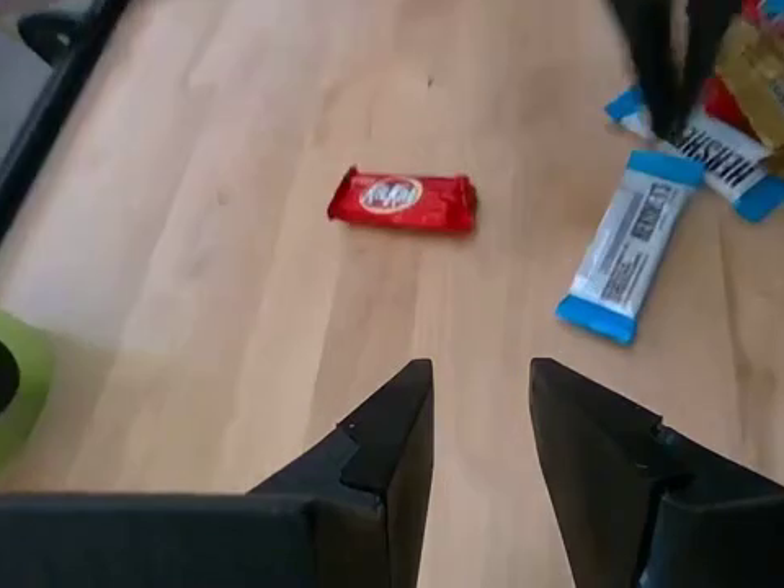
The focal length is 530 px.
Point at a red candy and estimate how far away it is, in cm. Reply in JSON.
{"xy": [392, 201], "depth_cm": 28.4}
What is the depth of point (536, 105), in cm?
30.0
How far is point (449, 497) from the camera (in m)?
0.221
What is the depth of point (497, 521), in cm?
21.2
